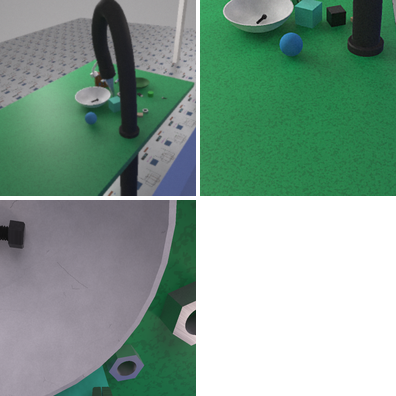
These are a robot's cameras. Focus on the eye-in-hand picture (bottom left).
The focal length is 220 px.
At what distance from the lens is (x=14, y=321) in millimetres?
138

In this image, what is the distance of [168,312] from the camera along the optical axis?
0.164 m

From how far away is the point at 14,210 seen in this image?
11.5 cm

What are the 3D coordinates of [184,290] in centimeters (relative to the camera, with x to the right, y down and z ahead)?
(6.3, -0.5, 16.2)

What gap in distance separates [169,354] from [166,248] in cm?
13.1

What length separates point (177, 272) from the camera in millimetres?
160

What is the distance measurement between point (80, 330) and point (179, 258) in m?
0.086

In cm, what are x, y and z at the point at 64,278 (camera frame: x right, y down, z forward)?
(-2.1, -1.2, 13.2)

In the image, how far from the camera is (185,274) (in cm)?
16.2

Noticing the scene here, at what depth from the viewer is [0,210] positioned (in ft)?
0.372

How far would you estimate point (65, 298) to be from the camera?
13.3 centimetres

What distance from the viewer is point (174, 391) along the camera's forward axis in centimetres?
22.5

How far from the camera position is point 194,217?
14.3cm

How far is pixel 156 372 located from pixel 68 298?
0.406 feet

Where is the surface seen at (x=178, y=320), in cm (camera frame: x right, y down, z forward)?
(5.6, 1.6, 15.4)
